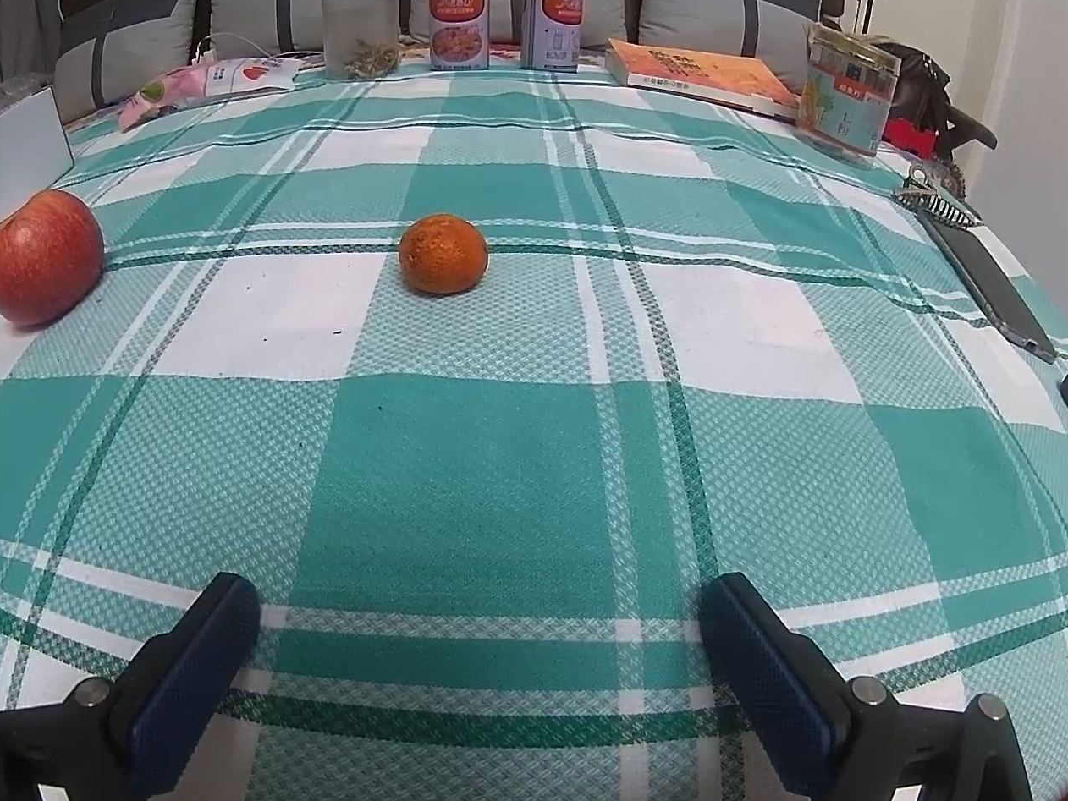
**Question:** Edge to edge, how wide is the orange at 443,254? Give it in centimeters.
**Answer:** 3.1 centimeters

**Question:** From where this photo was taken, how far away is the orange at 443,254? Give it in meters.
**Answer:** 0.169 meters

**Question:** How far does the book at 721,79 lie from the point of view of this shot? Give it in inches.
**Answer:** 16.7 inches

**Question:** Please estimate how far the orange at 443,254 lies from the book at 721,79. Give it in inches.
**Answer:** 19.5 inches

